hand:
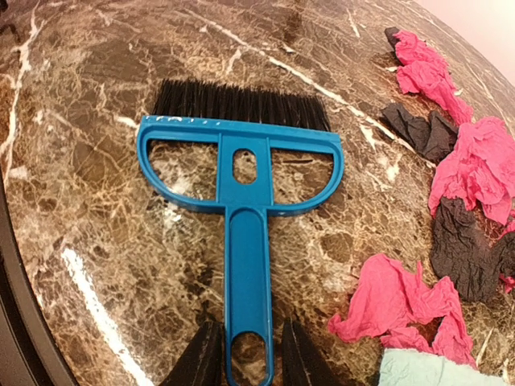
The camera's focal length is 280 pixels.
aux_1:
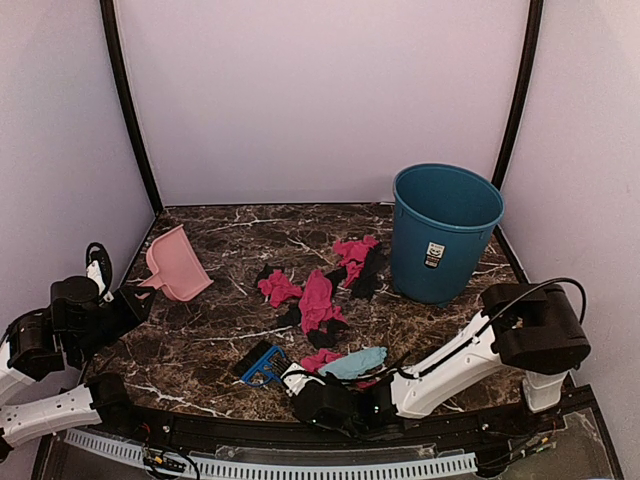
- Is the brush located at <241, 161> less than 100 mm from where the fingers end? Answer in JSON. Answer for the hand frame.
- {"estimate": true}
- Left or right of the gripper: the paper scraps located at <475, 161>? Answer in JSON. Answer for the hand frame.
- {"estimate": "right"}
